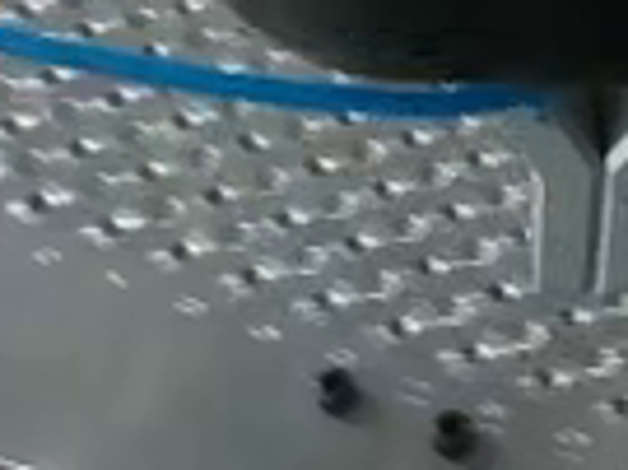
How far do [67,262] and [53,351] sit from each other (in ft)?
0.086

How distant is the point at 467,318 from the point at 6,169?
0.421ft

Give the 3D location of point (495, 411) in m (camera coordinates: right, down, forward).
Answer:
(0.044, 0.043, 0.343)

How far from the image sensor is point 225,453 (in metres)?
0.336

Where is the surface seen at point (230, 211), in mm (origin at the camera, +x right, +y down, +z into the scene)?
(-22, -6, 379)

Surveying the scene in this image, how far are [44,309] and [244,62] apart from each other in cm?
9.7

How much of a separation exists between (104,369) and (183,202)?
0.176ft

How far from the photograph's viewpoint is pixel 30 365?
34.9 centimetres

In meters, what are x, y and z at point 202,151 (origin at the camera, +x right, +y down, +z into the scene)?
(-0.030, -0.023, 0.392)

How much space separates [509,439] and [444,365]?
2.6 cm

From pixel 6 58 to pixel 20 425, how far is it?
0.389 feet

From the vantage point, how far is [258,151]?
392 millimetres

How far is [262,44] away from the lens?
0.416 meters

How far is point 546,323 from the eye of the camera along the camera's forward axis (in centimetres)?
35.9

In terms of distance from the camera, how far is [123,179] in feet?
1.261

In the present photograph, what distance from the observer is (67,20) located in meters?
0.420

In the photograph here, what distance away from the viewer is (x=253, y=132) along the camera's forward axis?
1.298 feet

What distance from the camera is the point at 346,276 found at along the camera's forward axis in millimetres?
367
